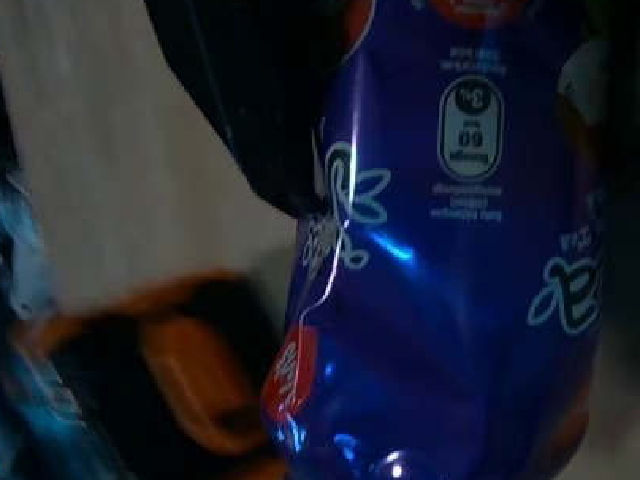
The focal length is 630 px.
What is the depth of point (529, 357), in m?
0.07
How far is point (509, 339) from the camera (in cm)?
7.3
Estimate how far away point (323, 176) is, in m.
0.08
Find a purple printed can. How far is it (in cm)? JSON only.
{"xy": [430, 379], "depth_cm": 7.3}
